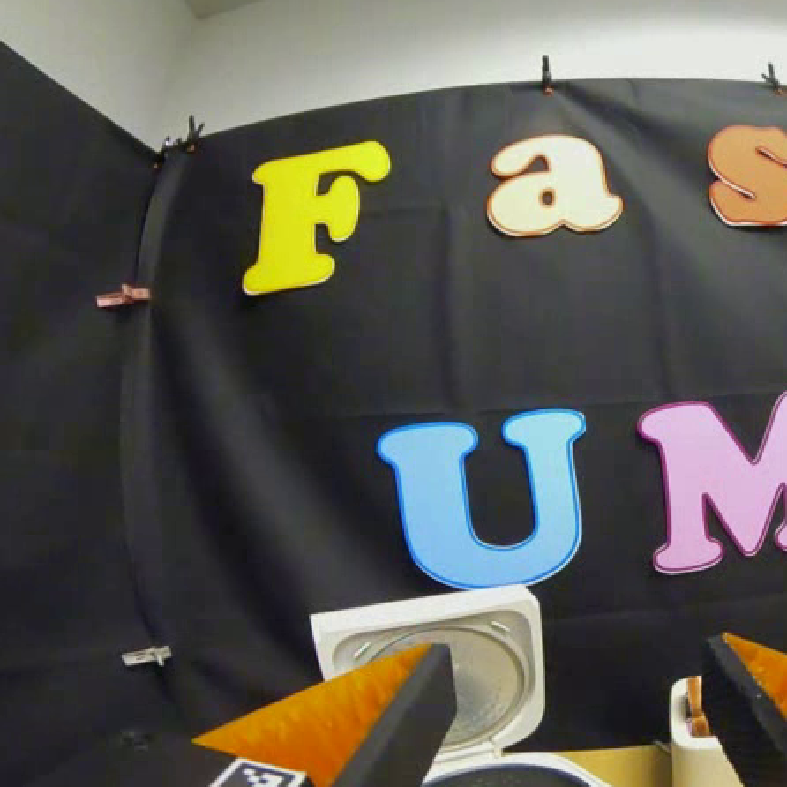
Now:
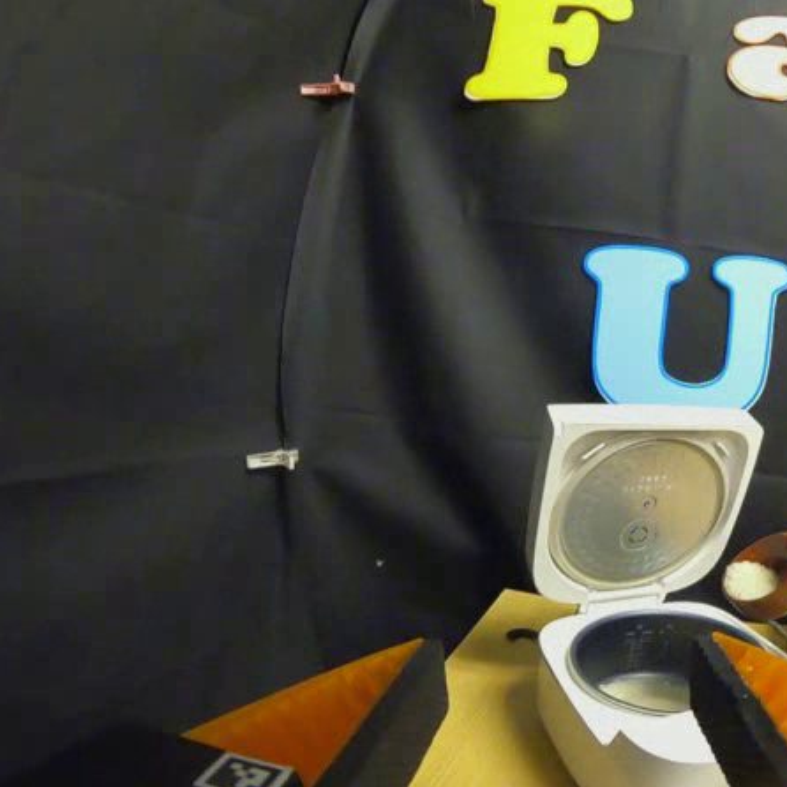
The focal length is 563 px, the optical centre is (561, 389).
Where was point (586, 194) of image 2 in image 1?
[369, 379]
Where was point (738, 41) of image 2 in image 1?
[497, 176]
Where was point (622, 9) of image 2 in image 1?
[379, 166]
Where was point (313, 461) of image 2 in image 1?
[186, 654]
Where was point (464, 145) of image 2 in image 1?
[252, 344]
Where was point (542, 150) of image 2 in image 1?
[322, 339]
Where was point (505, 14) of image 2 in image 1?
[272, 193]
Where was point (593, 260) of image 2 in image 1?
[386, 445]
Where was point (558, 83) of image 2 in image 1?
[326, 264]
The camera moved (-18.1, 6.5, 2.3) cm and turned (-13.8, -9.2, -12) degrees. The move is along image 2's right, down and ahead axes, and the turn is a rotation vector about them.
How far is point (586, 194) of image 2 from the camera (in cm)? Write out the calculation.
In image 1: (369, 379)
Lens distortion: too large to triangulate
Depth by eye ≈ 85.8 cm
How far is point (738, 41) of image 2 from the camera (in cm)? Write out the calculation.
In image 1: (497, 176)
Lens distortion: too large to triangulate
Depth by eye ≈ 79.5 cm
